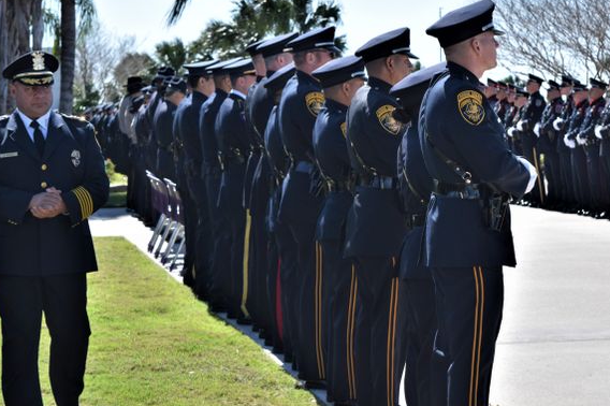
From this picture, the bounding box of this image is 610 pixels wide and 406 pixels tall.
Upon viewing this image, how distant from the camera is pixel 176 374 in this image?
316 inches

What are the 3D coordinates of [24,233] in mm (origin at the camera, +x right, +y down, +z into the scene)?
(-1393, 152, 6447)

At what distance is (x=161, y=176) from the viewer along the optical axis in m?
15.3

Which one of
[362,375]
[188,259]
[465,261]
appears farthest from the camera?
[188,259]

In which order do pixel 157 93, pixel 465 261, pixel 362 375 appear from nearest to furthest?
pixel 465 261, pixel 362 375, pixel 157 93

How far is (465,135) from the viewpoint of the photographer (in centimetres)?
510

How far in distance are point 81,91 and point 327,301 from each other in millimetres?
56062

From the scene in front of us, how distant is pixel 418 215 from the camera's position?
5903 mm

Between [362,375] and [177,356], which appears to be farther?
[177,356]

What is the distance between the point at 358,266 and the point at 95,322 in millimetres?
4035

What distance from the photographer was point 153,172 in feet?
56.7

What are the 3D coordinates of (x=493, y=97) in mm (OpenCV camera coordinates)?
(3837, -2154, 26538)

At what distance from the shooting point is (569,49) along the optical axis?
114ft

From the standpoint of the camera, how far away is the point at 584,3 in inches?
1327

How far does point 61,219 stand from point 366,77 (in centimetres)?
174

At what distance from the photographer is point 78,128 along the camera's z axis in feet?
22.2

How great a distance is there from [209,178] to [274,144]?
265 cm

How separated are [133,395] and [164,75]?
9.23 m

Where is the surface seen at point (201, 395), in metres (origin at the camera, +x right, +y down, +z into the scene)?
(-0.59, 1.09, 7.41)

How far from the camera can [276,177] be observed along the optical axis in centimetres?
843

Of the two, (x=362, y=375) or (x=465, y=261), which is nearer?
(x=465, y=261)

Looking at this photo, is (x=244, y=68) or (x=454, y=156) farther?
(x=244, y=68)

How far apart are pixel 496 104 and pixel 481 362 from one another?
21.4m
